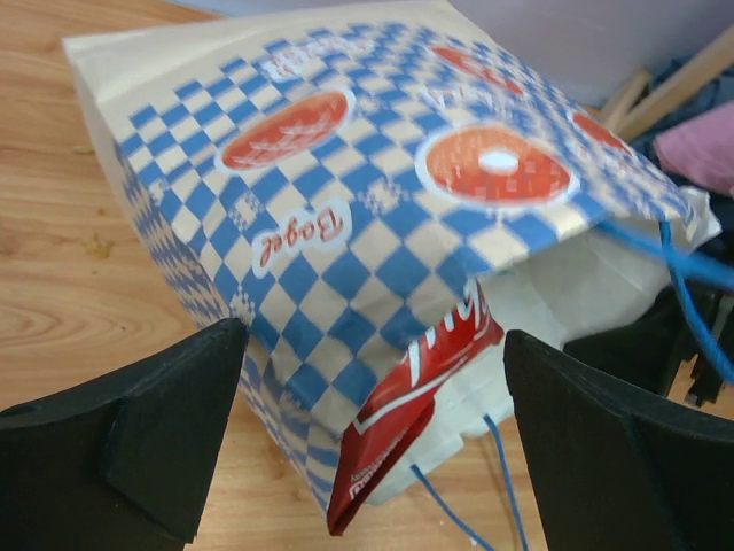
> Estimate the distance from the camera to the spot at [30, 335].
31.4 centimeters.
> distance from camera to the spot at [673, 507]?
6.5 centimeters.
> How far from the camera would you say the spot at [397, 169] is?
14.8 centimeters.
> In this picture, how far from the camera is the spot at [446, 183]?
14.4 centimeters.
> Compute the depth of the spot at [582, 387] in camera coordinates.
9.4 centimeters.
